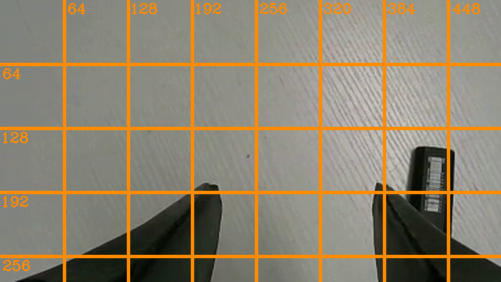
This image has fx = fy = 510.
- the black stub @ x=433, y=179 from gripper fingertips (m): 0.167
